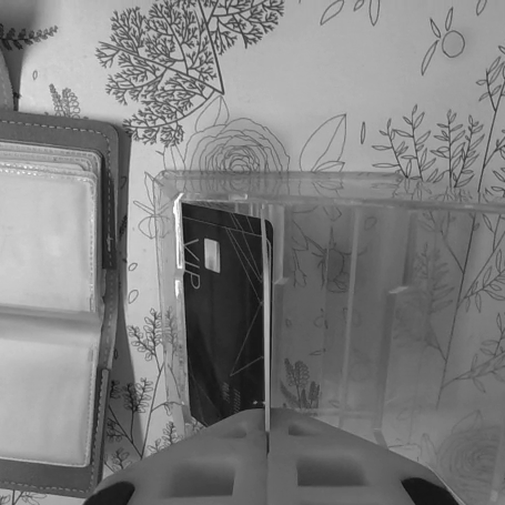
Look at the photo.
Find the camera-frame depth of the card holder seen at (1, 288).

17.1cm

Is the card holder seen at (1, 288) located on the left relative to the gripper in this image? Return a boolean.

true

